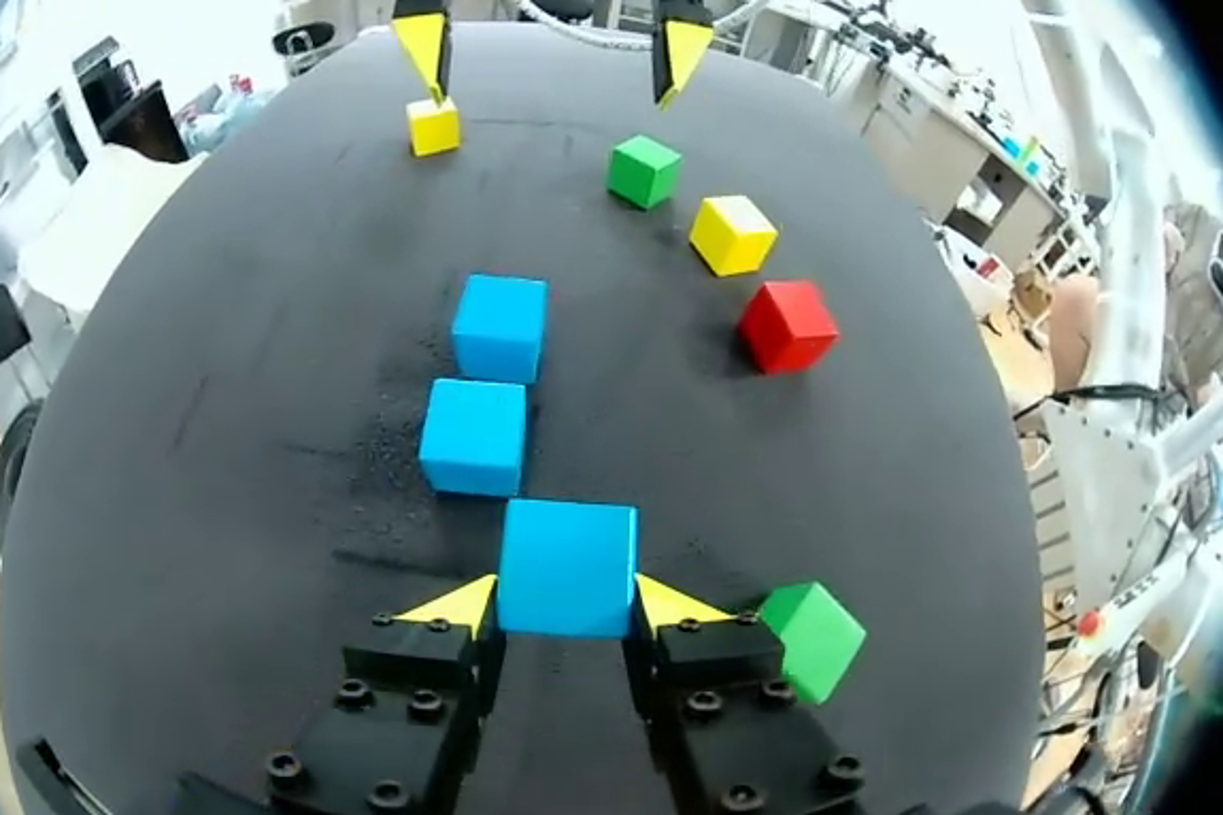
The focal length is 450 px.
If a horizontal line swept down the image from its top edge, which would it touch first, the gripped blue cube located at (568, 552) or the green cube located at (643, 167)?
the green cube
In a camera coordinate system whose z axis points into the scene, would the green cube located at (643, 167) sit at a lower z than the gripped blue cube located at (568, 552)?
no
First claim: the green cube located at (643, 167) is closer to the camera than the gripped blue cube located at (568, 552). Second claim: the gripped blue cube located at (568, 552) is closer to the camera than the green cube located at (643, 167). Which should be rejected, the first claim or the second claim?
the first claim
